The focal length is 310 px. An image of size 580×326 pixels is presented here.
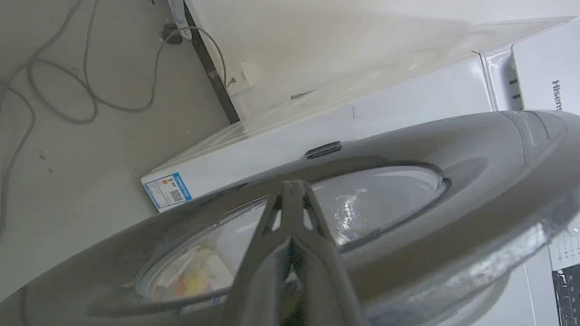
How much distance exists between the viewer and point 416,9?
34.56 inches

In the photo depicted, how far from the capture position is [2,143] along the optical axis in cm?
51.5

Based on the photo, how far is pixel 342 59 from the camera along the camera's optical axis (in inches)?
38.84

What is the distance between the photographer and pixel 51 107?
0.60 metres

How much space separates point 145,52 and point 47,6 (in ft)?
0.80

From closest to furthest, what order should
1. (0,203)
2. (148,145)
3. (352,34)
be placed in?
(0,203) < (148,145) < (352,34)

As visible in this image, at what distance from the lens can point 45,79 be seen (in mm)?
609

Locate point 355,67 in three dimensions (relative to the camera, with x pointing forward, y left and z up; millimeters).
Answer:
(980, -210, 305)

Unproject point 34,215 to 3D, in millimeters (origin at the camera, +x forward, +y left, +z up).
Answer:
(528, 446, -91)

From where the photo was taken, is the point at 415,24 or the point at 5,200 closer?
the point at 5,200

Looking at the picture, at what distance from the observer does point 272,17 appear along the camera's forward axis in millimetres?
1027

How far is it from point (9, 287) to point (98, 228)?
173mm

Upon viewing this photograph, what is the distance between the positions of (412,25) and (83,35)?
862mm

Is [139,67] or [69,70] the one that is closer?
[69,70]

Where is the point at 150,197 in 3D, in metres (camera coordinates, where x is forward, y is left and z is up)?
(0.736, 0.334, -0.084)

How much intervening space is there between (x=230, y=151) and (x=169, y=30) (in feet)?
1.95

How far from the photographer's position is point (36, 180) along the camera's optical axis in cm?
54.7

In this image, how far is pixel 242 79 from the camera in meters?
1.13

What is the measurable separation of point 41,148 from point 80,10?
0.36 m

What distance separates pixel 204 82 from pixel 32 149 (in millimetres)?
591

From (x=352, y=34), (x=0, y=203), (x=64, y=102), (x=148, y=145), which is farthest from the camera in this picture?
(x=352, y=34)

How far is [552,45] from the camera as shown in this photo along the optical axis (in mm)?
413
